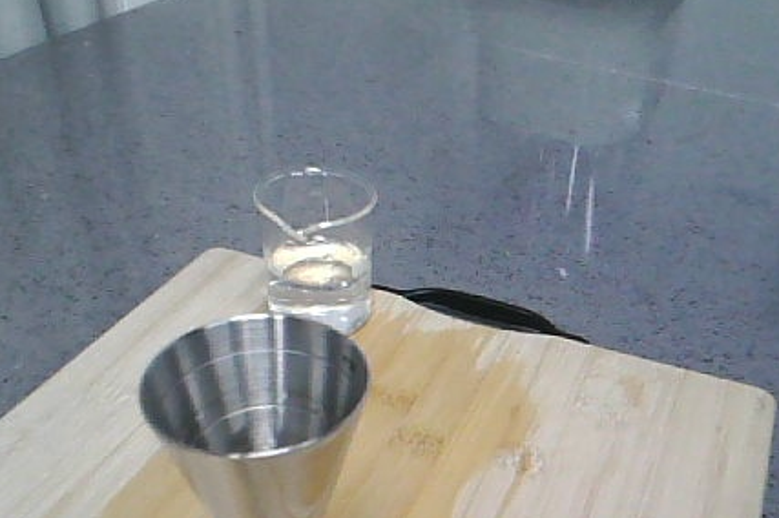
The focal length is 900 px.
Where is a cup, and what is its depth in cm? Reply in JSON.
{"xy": [312, 208], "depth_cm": 38.1}
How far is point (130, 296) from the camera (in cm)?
44.1
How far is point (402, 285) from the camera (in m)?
0.468
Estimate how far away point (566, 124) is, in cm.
65.0
